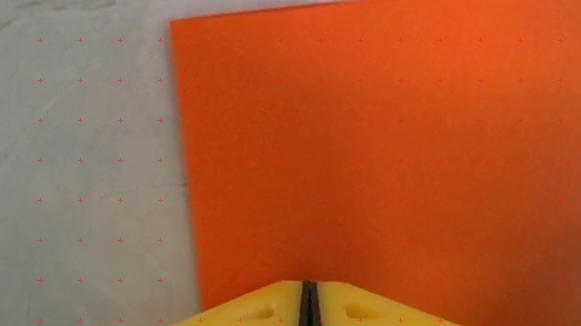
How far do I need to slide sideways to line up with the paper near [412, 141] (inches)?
0.7 in right or so.

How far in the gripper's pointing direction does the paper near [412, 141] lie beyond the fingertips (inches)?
0.7 in forward.

